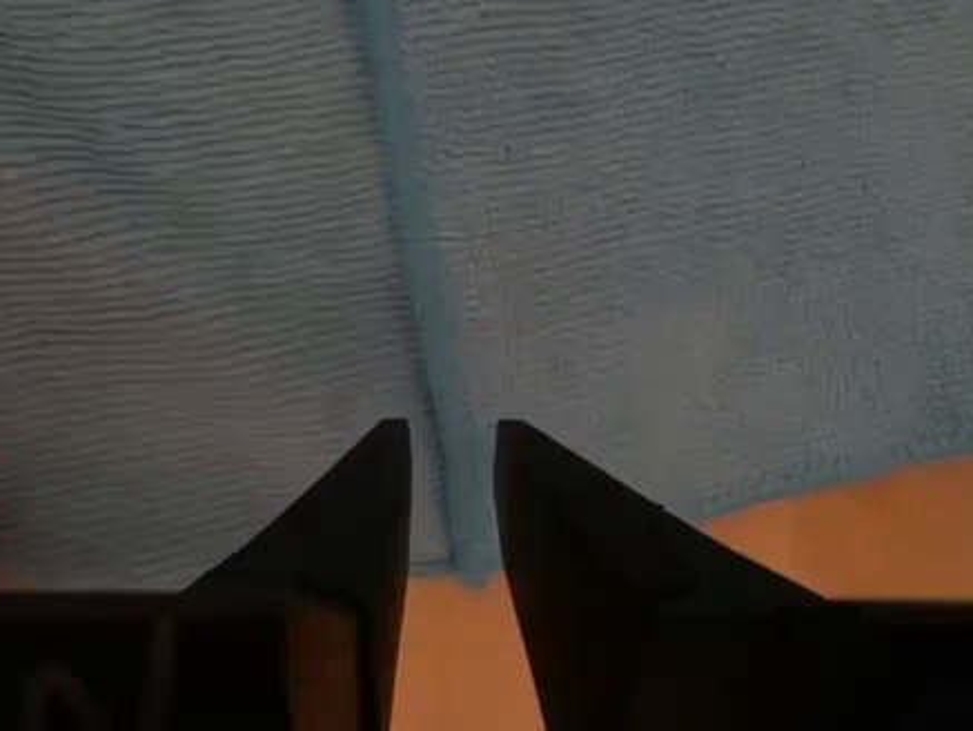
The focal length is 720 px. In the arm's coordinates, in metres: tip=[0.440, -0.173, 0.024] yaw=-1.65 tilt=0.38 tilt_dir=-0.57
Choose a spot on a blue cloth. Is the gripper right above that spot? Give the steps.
Blue cloth: pixel (646, 188)
Spot straight below the gripper: (432, 440)
Offset right in the picture ≈ 0.040 m
Offset up in the picture ≈ 0.046 m
Picture right, in the arm's axes = (cos(yaw), sin(yaw)) = (cos(-1.65), sin(-1.65)) = (-0.079, -0.997)
Picture up, in the arm's axes = (-sin(yaw), cos(yaw)) = (0.997, -0.079)
Move = offset right · picture right + offset up · picture up = 0.040 · (-0.079, -0.997) + 0.046 · (0.997, -0.079) = (0.043, -0.044) m
Target = tip + move = (0.440, -0.173) + (0.043, -0.044) = (0.483, -0.217) m
Distance to move = √(0.043² + (-0.044)²) = 0.062 m
Lined up (within 0.02 m)? 0.062 ≥ 0.02, so no
